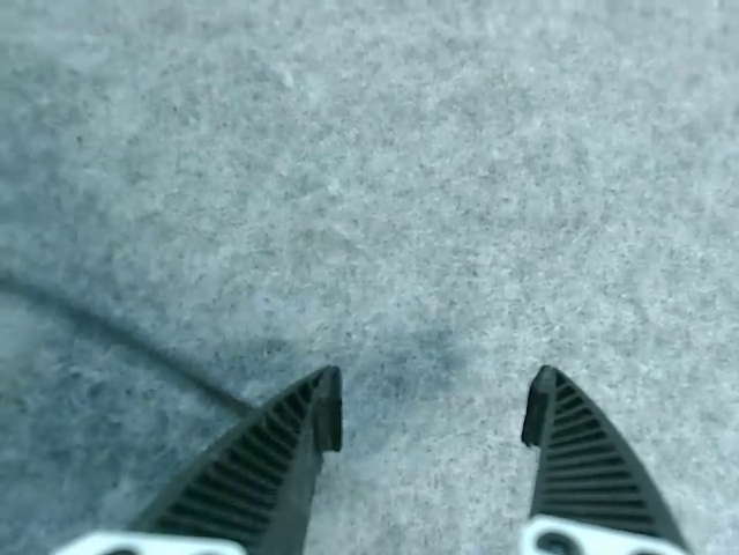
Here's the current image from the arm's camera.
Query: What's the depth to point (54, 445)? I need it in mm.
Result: 127
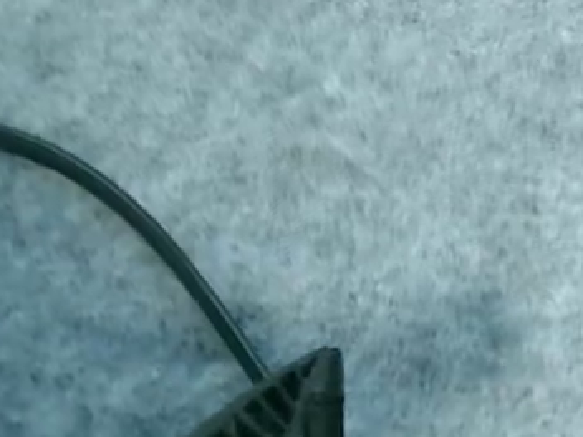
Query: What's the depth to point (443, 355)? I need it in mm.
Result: 141
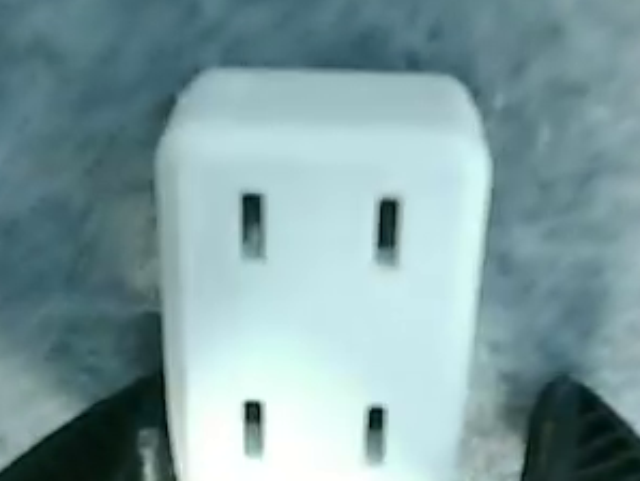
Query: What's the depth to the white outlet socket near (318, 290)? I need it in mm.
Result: 98
